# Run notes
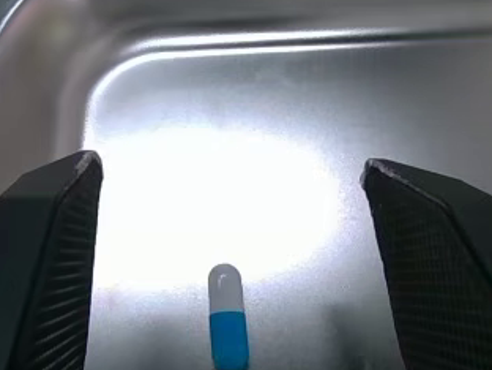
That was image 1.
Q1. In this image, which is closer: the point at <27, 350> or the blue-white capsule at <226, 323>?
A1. point at <27, 350>

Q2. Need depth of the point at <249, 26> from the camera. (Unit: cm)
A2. 16.0

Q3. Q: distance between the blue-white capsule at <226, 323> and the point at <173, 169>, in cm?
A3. 4.1

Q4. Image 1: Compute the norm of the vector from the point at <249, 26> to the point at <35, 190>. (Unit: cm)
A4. 9.5

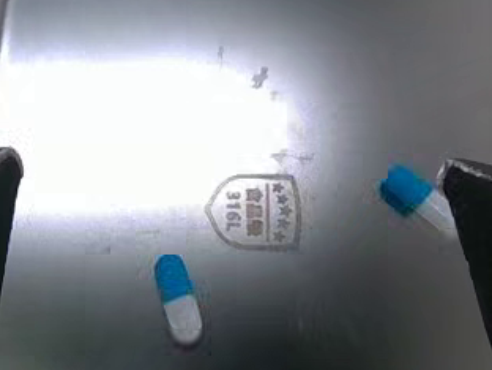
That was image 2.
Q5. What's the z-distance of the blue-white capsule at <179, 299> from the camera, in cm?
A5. 14.9

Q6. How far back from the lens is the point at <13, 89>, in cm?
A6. 16.4

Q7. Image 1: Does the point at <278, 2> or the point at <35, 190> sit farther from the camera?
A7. point at <278, 2>

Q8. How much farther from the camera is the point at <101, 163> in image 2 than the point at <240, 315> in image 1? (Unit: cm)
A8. 3.0

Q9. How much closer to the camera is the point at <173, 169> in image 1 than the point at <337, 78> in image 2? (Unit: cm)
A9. 2.5

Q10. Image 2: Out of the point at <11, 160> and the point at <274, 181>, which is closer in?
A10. point at <11, 160>

